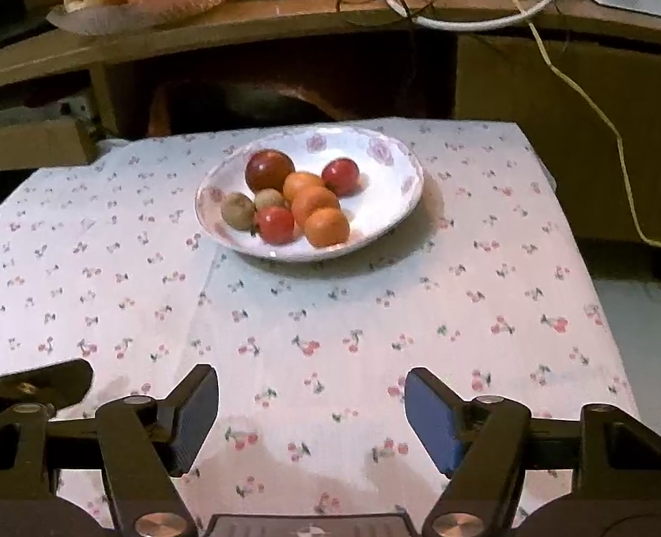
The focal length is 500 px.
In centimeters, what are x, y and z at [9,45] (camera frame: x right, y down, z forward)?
(-42.5, -29.4, 52.6)

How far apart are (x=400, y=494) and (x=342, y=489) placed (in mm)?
25

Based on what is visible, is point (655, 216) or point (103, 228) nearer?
point (103, 228)

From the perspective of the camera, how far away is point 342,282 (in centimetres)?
30.6

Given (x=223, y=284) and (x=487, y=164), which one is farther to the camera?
(x=487, y=164)

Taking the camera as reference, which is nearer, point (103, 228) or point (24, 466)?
point (24, 466)

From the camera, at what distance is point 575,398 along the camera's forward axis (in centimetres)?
22.1

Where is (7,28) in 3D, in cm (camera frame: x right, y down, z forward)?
(-48.1, -35.7, 58.1)

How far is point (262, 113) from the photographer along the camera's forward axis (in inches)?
21.18

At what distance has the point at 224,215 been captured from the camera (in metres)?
0.34

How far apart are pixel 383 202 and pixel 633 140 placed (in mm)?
285

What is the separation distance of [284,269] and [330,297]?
42 mm

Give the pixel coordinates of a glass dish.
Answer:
(146, 9)

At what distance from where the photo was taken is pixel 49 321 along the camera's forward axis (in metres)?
0.30

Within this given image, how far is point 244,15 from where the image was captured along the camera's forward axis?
412 millimetres

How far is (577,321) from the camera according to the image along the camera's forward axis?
0.26m

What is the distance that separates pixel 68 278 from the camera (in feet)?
1.10

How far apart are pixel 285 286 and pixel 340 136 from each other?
0.15 metres
